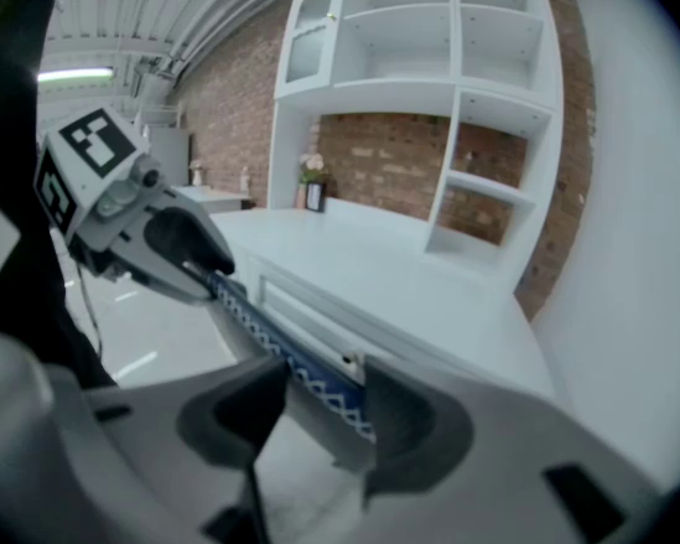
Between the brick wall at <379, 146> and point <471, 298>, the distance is 75.8 cm.
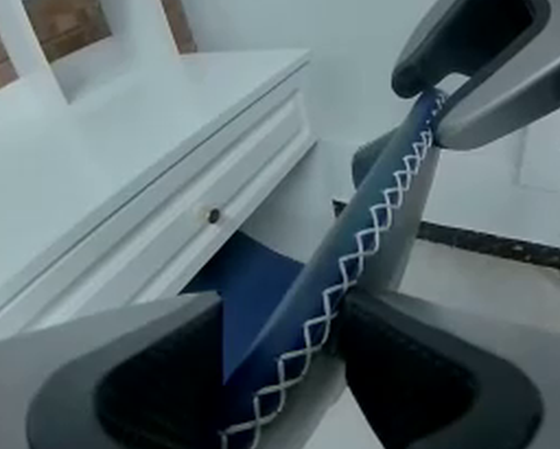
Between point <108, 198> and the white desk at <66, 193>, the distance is 6.7 cm.
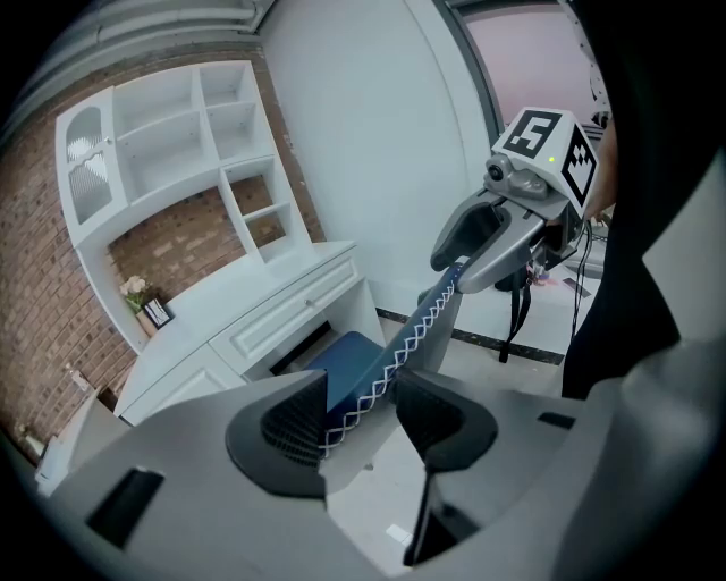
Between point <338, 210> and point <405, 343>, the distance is 115.9 cm.
